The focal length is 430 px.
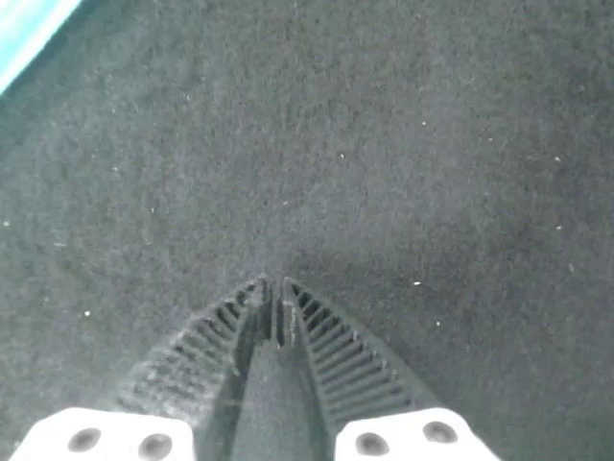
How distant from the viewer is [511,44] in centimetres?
14.4

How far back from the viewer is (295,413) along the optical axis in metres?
0.138

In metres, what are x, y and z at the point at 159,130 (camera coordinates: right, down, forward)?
(-0.047, -0.031, 0.145)

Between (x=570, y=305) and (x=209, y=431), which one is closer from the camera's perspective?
(x=209, y=431)

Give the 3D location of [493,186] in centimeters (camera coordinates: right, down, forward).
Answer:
(6.2, -1.2, 14.1)

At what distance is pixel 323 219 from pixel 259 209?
2.1 cm

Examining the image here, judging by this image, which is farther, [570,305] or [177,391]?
[570,305]

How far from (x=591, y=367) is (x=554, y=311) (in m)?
0.021

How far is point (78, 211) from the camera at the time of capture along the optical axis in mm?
144

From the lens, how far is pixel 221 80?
145mm

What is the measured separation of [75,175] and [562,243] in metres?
0.160

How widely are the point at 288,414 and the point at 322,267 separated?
0.048 meters

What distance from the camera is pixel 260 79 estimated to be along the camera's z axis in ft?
0.476

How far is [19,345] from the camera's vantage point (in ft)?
0.465

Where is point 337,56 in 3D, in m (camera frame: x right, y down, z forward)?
(0.012, -0.056, 0.145)

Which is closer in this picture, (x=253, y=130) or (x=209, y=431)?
(x=209, y=431)

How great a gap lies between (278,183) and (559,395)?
4.40 inches

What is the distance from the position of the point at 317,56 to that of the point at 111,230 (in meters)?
0.089

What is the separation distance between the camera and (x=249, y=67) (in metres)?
0.145

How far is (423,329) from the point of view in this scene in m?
0.139

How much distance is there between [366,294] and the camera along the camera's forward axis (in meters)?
0.140
